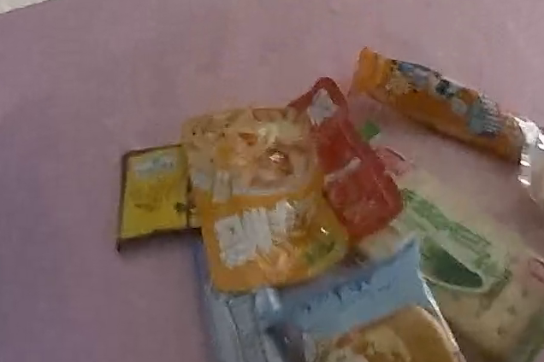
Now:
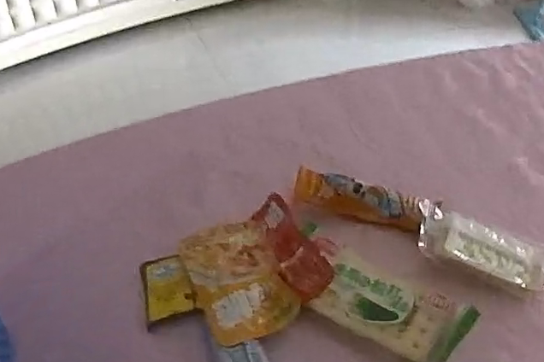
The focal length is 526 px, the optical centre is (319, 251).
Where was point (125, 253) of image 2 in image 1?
[105, 136]
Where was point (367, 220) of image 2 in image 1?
[447, 134]
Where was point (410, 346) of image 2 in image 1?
[493, 330]
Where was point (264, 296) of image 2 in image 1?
[295, 222]
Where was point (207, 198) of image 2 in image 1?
[228, 74]
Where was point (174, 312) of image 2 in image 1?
[157, 228]
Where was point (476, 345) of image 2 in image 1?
out of view
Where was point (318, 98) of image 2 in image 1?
out of view
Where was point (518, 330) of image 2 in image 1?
out of view
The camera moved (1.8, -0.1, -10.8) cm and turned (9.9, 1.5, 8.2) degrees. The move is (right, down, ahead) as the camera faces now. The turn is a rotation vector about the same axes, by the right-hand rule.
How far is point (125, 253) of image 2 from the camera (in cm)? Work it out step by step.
Same point in image 1: (105, 136)
Lens distortion: too large to triangulate
Depth by eye ≈ 35.9 cm
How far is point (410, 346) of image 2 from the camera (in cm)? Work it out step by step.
Same point in image 1: (493, 330)
Lens distortion: too large to triangulate
Depth by eye ≈ 30.2 cm
